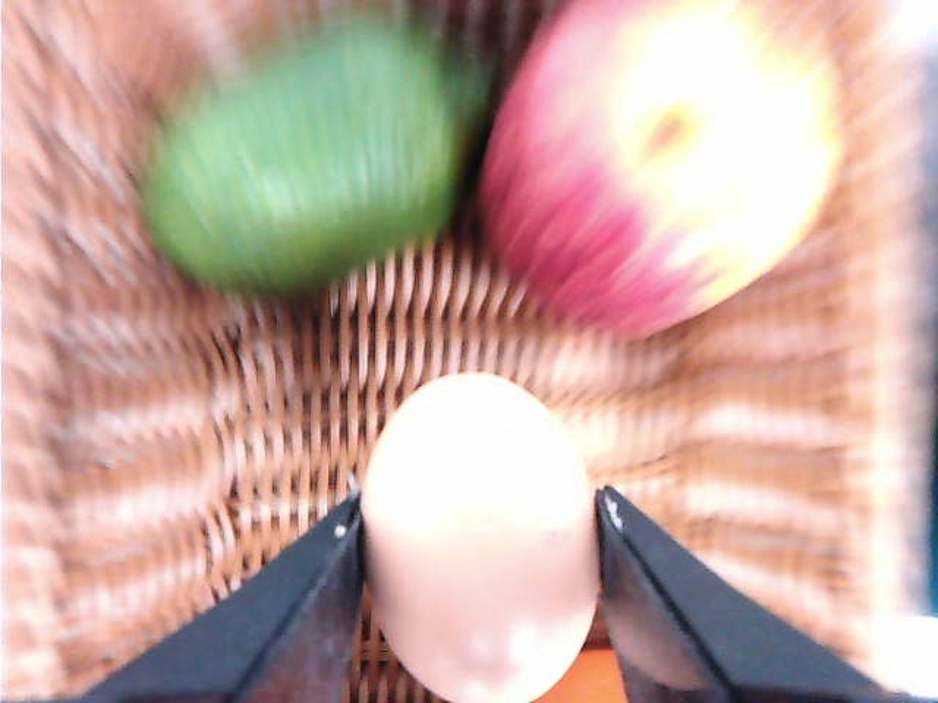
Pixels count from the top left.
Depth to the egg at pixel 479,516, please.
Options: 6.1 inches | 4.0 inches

4.0 inches

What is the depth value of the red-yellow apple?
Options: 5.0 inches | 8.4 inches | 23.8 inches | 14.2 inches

5.0 inches

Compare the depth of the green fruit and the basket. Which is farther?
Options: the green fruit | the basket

the basket

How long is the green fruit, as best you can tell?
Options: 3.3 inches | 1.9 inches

3.3 inches

